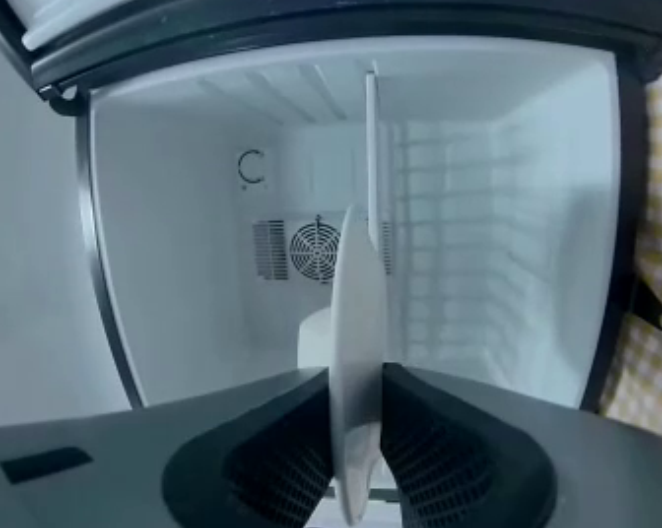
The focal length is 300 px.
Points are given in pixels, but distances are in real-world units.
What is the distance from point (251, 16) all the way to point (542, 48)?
176 millimetres

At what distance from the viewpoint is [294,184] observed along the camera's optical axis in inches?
15.47

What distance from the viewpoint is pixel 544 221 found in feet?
0.819

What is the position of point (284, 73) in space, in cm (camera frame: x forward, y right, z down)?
(18.7, -3.6, -13.5)

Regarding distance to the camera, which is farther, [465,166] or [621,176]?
[465,166]

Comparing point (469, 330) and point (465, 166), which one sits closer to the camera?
point (465, 166)

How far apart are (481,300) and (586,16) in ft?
1.177

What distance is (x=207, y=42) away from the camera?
0.139 m

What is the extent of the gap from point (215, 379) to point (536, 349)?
39.3 centimetres

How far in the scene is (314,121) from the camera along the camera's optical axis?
13.40 inches

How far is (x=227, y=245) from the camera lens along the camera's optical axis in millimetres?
417

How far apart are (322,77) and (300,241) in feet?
0.791

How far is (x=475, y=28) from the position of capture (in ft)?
0.404

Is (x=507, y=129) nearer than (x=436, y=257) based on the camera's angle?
Yes

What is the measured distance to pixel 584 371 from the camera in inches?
7.71

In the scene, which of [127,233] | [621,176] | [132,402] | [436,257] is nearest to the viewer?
[621,176]

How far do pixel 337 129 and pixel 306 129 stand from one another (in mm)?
42

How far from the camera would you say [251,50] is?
166 mm

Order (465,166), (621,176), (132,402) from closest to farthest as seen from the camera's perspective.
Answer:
(621,176), (132,402), (465,166)

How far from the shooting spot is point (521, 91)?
0.205 m

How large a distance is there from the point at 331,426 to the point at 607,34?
23.3cm

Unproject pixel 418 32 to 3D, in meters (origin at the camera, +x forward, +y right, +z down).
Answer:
(0.140, 0.050, -0.136)

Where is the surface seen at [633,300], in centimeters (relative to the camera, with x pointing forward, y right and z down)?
(16.6, 23.0, 3.7)
